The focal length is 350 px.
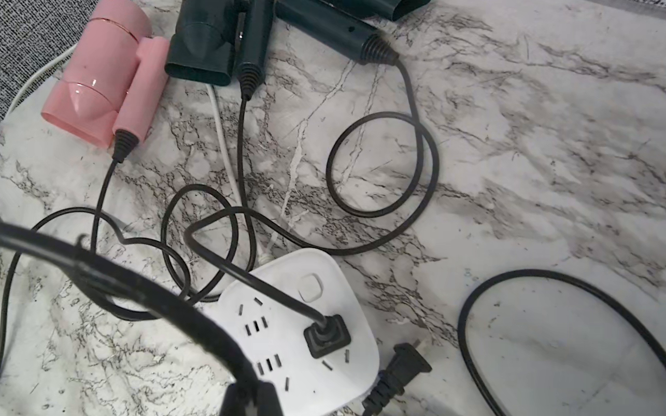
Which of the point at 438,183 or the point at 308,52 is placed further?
the point at 308,52

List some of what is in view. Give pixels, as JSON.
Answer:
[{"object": "black cord", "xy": [105, 276]}]

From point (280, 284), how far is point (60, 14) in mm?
528

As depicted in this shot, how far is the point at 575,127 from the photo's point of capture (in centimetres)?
32.8

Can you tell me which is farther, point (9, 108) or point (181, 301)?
point (9, 108)

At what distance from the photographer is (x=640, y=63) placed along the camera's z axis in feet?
1.148

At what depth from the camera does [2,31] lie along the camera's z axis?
1.292 feet

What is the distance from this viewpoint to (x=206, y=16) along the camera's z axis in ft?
1.126

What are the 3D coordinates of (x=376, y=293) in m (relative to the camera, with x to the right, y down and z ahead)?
(0.029, 0.060, 0.276)

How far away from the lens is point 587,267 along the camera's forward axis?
28.1 centimetres

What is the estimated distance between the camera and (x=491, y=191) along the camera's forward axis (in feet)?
1.007

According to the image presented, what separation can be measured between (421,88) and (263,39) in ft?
0.550

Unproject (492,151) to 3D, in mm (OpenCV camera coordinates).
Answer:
(125, -44, 322)

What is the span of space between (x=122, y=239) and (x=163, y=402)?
0.473 ft

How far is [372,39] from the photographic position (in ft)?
1.139

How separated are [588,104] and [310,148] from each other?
225 millimetres

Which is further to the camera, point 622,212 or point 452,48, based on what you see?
point 452,48

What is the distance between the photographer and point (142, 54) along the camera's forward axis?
1.194 ft
